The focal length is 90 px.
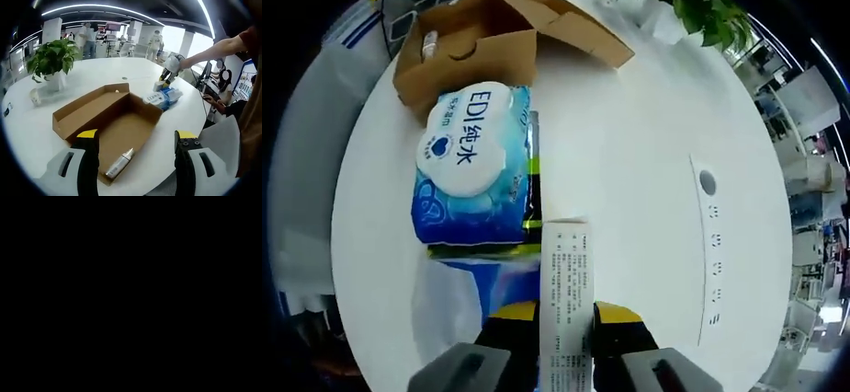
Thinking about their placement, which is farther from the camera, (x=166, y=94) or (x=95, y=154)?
(x=166, y=94)

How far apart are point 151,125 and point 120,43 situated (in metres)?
4.45

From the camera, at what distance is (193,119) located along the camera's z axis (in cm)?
40.7

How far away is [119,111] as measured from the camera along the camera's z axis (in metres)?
0.34

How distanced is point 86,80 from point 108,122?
357 millimetres

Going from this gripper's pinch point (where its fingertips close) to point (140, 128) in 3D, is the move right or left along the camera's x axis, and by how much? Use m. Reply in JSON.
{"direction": "right", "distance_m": 0.025}

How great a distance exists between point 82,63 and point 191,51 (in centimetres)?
536.4

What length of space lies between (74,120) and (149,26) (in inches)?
285.31

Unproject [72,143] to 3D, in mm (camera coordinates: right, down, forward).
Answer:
(-168, 130, 161)

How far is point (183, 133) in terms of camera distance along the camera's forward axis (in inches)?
3.61

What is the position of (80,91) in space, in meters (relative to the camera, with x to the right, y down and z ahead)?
(-0.306, -0.023, 0.421)

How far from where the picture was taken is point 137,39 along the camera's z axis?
5700 millimetres

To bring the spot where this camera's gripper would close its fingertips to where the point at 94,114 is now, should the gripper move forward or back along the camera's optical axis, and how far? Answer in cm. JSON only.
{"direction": "forward", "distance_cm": 11.3}

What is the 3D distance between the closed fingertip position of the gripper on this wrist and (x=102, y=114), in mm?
163

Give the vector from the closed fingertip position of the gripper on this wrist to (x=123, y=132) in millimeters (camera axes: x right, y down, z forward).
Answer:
(-40, 84, 165)

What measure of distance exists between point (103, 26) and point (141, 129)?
22.016ft

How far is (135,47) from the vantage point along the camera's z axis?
8.367 ft

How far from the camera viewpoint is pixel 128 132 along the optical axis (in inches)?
11.50

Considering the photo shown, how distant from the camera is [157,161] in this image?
220 millimetres

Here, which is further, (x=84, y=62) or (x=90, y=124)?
(x=84, y=62)

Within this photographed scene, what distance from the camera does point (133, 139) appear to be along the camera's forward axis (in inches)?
10.80

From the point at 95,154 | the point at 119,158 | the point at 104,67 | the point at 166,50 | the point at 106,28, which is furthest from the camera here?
the point at 166,50

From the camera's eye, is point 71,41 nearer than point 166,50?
Yes

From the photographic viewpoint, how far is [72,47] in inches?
13.65

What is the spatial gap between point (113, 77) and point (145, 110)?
37.9 cm

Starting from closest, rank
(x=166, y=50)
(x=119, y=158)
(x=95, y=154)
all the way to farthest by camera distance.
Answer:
(x=95, y=154) → (x=119, y=158) → (x=166, y=50)

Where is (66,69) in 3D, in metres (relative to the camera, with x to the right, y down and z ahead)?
(-0.311, -0.118, 0.292)
